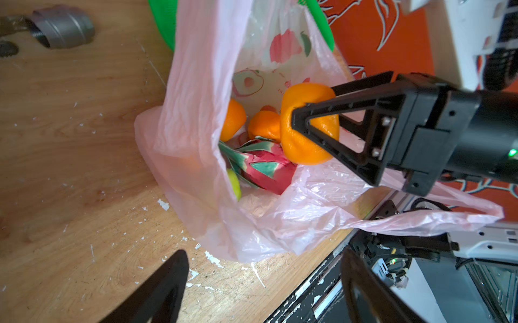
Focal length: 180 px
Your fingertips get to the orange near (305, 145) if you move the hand 4.5 cm to the right, 1.3 cm up and 10.8 cm forward.
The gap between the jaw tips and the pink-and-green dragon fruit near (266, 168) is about 19.7 cm.
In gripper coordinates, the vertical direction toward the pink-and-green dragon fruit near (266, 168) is down.
